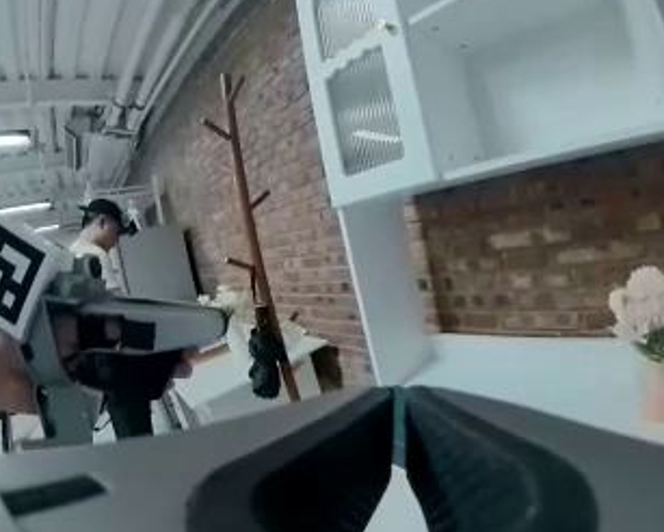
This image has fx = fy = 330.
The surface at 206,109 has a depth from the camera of 197.0 centimeters.
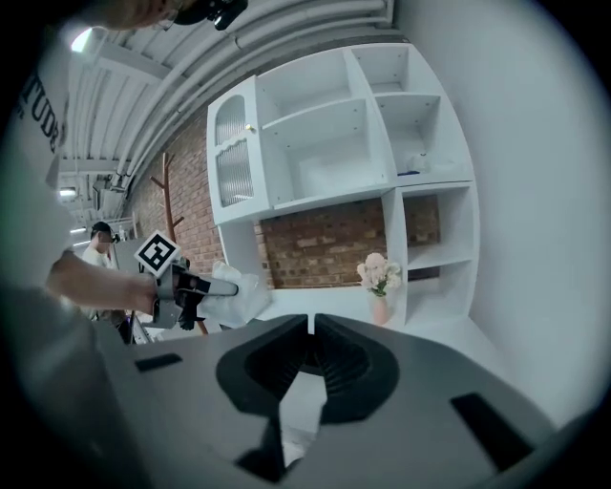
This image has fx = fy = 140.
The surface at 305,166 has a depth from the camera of 65.8 centimeters.
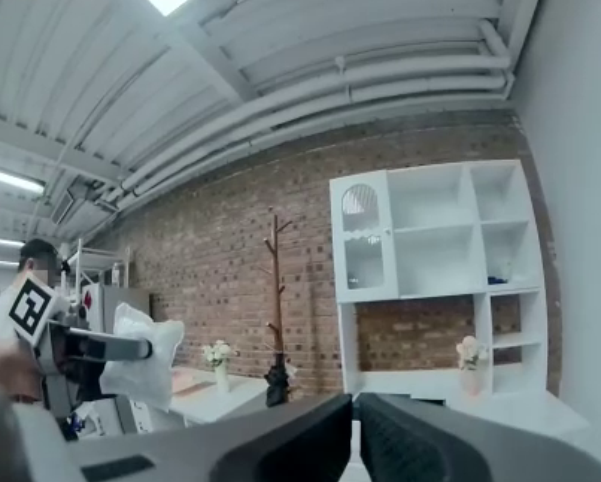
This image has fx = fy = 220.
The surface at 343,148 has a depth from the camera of 160.9 centimeters.
